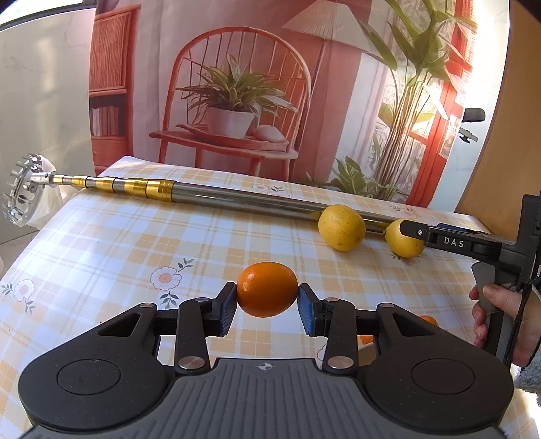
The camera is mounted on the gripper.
Give the pixel coordinates of a yellow checked tablecloth. (101,250)
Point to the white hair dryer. No white hair dryer in view
checking depth order, the point at (416,323) or the point at (370,233) nearer the camera? The point at (416,323)
distance from the point at (89,299) to the point at (142,292)? 5.6 cm
